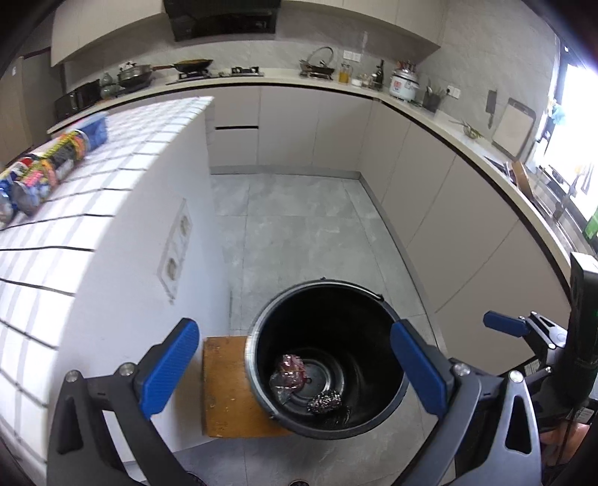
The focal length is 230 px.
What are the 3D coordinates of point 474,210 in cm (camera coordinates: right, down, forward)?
(75.0, -18.6, 70.7)

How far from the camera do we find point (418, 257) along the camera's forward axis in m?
1.141

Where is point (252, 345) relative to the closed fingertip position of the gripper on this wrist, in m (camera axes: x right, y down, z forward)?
(-0.051, 0.083, 0.152)

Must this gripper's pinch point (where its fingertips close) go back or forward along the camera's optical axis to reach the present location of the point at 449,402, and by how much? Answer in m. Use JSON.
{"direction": "back", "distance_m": 0.079}

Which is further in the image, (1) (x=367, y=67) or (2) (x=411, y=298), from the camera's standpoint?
(1) (x=367, y=67)

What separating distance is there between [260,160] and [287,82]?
2.184 feet

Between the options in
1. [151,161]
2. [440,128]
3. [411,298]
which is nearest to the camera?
[151,161]

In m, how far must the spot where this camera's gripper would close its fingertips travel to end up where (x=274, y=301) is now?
0.202

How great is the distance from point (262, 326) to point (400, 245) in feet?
4.116

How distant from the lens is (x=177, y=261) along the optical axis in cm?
37.8

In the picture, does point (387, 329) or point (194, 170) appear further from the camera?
point (194, 170)

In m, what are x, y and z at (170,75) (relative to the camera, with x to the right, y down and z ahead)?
(-1.103, -1.635, 1.379)

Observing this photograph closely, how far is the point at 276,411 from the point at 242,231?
121.2 cm

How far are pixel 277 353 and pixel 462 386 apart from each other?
442 mm

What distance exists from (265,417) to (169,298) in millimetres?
323

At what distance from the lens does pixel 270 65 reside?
1477 mm

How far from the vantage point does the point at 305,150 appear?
1657 millimetres

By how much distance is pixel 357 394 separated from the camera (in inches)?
15.18

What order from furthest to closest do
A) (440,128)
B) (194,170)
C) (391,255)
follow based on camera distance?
(391,255), (440,128), (194,170)

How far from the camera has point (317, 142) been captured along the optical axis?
160.5cm

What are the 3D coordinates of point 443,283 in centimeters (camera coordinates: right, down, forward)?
(73.7, 13.5, 93.2)

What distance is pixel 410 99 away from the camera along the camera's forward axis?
133.0 centimetres

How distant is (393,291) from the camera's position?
1173 millimetres

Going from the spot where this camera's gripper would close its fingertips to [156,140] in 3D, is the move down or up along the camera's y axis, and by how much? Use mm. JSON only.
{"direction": "up", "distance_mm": 193}

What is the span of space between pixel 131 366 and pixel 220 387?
0.461m

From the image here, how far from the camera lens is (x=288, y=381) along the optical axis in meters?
0.436

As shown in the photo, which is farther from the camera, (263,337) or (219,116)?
(219,116)
